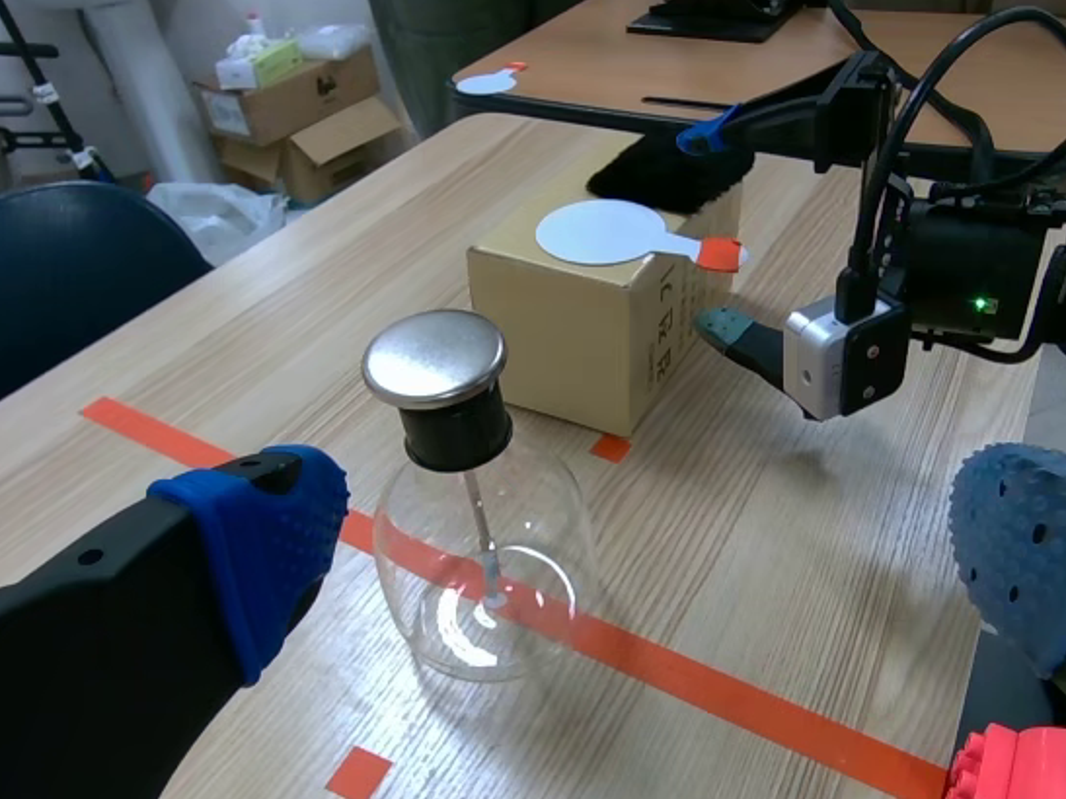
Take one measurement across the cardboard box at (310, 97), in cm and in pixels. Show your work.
Actual size ≈ 48.2 cm
Endpoints: (207, 120), (376, 83)
Size in pixels = √((376 − 207)² + (120 − 83)²) = 173 px
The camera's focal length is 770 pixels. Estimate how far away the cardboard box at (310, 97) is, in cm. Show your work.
Distance = focal length × actual size ÷ size in pixels = 770 × 48.2 ÷ 173 = 214.5 cm
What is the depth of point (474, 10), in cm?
115.8
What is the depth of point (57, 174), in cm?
204.0
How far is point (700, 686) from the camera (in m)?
0.329
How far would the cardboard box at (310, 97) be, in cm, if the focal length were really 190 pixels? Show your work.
Distance = focal length × actual size ÷ size in pixels = 190 × 48.2 ÷ 173 = 52.9 cm
